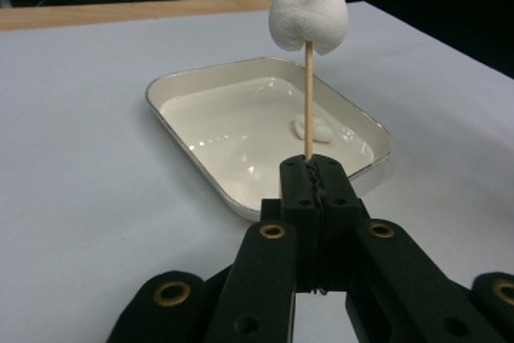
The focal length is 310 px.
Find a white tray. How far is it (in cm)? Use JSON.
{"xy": [226, 106], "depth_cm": 25.5}
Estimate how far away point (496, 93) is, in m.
0.41
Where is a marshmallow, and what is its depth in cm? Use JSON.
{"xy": [310, 20], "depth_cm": 11.9}
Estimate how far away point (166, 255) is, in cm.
15.9
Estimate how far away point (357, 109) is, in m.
0.26
